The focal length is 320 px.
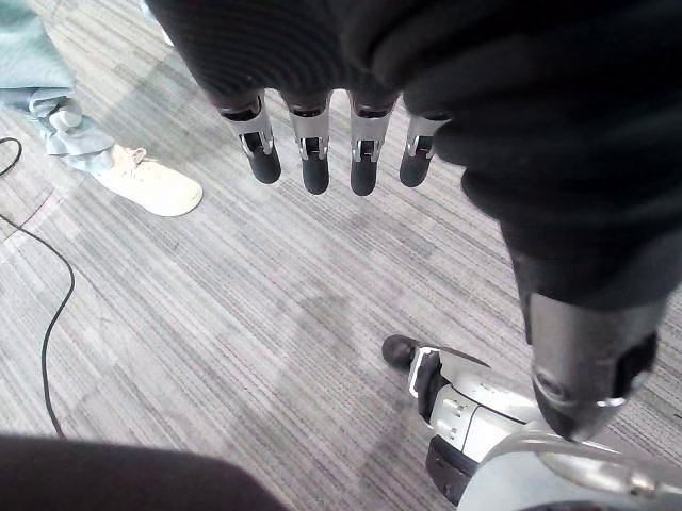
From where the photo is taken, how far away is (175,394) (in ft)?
2.016

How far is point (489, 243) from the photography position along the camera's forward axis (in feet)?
2.069

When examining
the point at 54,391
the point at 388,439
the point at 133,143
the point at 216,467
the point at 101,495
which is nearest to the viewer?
the point at 101,495

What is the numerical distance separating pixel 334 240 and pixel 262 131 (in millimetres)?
537

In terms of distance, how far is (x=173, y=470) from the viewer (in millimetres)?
91

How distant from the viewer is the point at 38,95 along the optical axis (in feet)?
1.943

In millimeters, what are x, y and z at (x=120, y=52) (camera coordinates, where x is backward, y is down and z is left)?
(-919, -609, 658)

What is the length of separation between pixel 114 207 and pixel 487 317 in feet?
2.811

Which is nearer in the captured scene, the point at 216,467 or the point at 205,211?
the point at 216,467

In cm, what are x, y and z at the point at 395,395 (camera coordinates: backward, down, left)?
(-56.9, 22.9, -7.9)

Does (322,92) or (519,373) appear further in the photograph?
(519,373)

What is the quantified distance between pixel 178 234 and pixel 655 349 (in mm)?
790

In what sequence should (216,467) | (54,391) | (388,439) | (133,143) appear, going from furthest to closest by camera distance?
(133,143), (54,391), (388,439), (216,467)

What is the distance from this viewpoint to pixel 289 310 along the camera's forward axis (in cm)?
63.7

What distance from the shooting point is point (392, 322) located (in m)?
0.608

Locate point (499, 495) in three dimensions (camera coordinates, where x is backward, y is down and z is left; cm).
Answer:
(-21.5, 15.3, -9.8)

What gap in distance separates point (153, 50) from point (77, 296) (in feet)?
2.300

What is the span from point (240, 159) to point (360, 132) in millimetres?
694

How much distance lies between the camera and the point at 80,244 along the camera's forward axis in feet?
2.440

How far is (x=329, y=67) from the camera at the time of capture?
7.9cm

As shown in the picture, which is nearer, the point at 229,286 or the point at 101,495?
the point at 101,495

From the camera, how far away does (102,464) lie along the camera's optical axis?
0.081m

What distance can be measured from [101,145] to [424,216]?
2.370 feet
